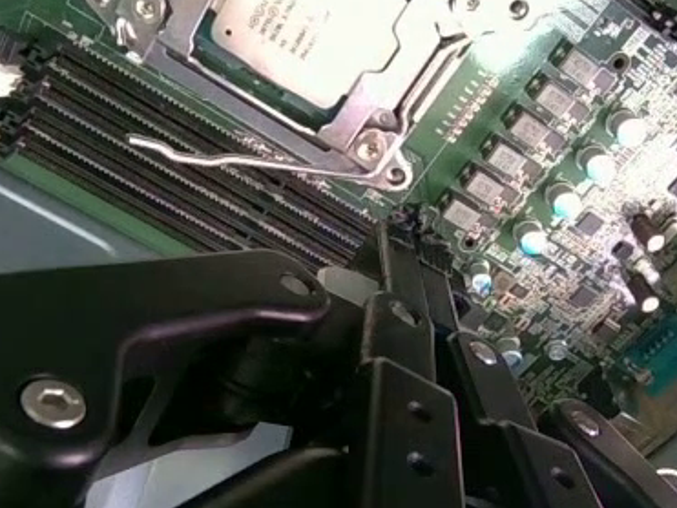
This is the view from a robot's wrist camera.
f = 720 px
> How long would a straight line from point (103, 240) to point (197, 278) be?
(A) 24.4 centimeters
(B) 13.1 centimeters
(B)
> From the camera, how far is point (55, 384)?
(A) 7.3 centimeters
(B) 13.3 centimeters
(A)
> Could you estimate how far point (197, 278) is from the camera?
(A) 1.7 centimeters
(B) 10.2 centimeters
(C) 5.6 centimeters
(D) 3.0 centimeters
(B)
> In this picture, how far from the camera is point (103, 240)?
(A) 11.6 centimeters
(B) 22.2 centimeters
(B)
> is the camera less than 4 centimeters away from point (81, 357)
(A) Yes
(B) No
(B)
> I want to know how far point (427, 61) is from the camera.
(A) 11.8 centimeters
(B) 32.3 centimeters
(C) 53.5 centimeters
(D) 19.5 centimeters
(D)
